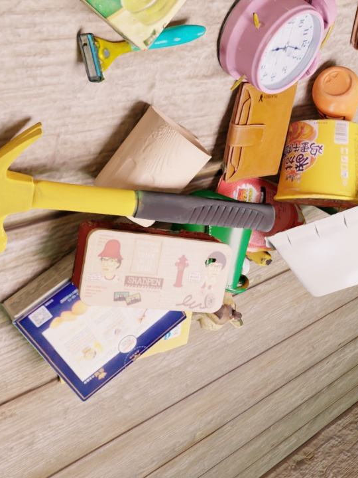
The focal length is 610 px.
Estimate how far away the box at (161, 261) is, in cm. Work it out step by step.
Edge pixels: (74, 260), (227, 277)
Physical size ≈ 17.7 cm
Apparent size = √((227 - 74)² + (277 - 260)²) = 154 px
Depth = focal length × physical size / apparent size = 610 × 17.7 / 154 = 70.1 cm
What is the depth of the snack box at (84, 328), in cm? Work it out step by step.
Edge pixels: (78, 396), (189, 314)
Physical size ≈ 17.5 cm
Apparent size = √((189 - 78)² + (396 - 314)²) = 138 px
Depth = focal length × physical size / apparent size = 610 × 17.5 / 138 = 77.4 cm
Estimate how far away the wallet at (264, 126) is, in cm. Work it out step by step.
Edge pixels: (249, 83), (228, 182)
Physical size ≈ 12.9 cm
Apparent size = √((249 - 228)² + (182 - 83)²) = 101 px
Depth = focal length × physical size / apparent size = 610 × 12.9 / 101 = 77.9 cm
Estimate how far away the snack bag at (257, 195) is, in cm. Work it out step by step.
Edge pixels: (222, 175), (260, 251)
Physical size ≈ 12.7 cm
Apparent size = √((260 - 222)² + (251 - 175)²) = 85 px
Depth = focal length × physical size / apparent size = 610 × 12.7 / 85 = 91.1 cm
